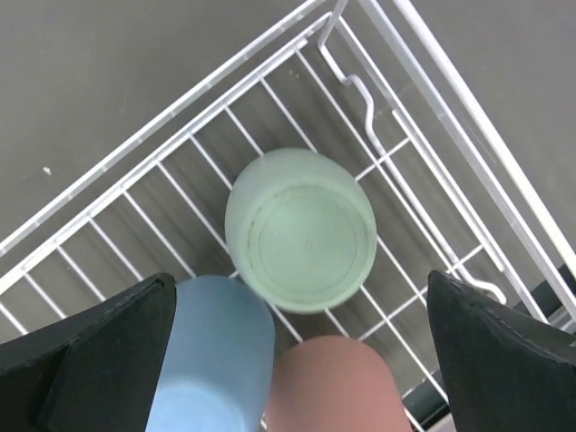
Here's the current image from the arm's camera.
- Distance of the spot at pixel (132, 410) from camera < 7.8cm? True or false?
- False.
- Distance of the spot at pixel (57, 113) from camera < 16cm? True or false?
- False.
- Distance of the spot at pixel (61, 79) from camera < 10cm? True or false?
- False.
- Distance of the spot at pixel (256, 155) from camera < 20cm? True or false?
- False.
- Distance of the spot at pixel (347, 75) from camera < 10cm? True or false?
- False.
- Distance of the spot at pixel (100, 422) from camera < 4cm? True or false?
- False.
